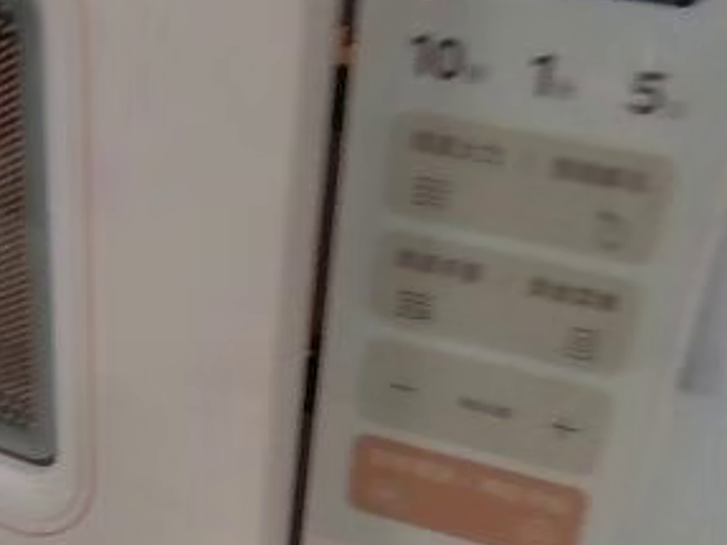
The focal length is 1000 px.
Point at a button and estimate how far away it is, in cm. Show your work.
Position in the image: (414, 485)
Opposite edges: (352, 471), (580, 531)
Size in pixels = √((580 − 352)² + (531 − 471)²) = 236 px
Actual size ≈ 5.8 cm
Depth = focal length × actual size / size in pixels = 1000 × 5.8 / 236 = 24.6 cm
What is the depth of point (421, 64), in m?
0.202
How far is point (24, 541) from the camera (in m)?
0.298
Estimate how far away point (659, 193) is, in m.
0.199
